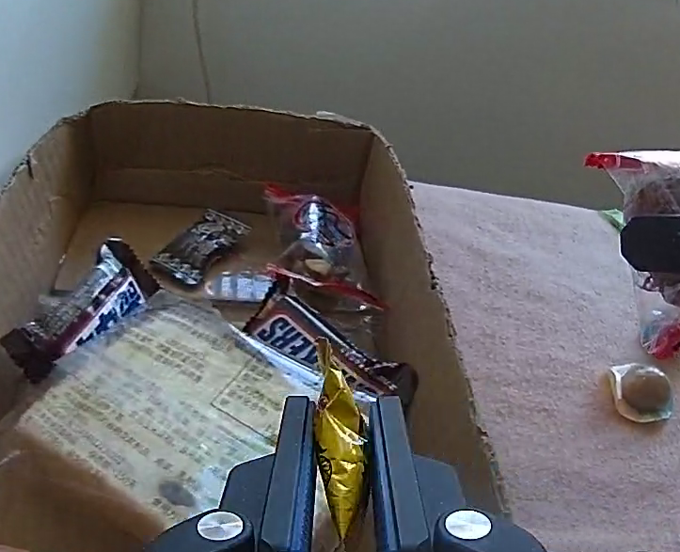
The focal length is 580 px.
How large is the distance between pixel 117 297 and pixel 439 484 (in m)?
0.17

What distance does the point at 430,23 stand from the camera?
674mm

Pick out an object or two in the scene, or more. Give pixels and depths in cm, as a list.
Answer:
- red-edged nut bag [317,243]: 25.8 cm
- big pale sandwich pack [138,402]: 16.9 cm
- cardboard box [403,283]: 24.2 cm
- small yellow packet [340,449]: 10.6 cm
- small dark sachet [199,247]: 27.3 cm

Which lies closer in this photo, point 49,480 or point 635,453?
point 49,480

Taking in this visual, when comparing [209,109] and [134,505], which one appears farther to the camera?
[209,109]

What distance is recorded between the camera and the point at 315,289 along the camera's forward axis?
25.1 cm

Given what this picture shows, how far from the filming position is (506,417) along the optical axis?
24.7 centimetres

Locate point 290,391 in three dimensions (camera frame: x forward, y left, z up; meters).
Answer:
(0.176, 0.015, -0.036)

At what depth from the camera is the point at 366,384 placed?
0.21 m

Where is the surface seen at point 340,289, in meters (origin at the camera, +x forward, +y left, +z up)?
(0.252, 0.000, -0.006)

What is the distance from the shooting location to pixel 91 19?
18.53 inches

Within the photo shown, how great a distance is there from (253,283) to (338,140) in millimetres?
89

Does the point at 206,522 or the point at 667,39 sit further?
the point at 667,39

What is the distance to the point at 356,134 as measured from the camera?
0.978 ft

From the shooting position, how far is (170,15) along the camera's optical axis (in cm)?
64.7

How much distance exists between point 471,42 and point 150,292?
598mm

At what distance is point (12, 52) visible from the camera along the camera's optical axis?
0.32 metres

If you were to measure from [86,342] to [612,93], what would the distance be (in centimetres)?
79.5
